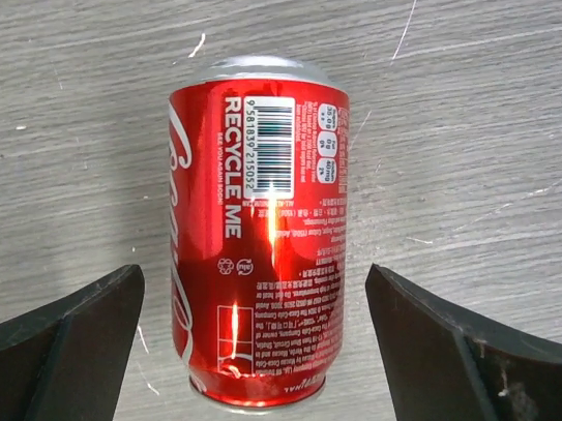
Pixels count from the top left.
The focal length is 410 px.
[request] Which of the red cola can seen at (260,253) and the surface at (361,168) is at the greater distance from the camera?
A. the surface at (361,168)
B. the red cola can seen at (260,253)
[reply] A
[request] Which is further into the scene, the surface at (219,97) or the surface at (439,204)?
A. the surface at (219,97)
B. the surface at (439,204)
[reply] B
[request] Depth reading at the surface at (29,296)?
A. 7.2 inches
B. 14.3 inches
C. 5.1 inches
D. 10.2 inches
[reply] A
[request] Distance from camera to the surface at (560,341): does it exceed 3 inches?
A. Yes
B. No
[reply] A
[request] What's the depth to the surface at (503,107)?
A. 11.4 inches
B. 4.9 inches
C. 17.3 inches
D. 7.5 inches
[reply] D
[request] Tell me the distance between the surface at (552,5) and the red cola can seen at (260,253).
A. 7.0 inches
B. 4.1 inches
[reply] A
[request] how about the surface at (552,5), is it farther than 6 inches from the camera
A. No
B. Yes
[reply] B
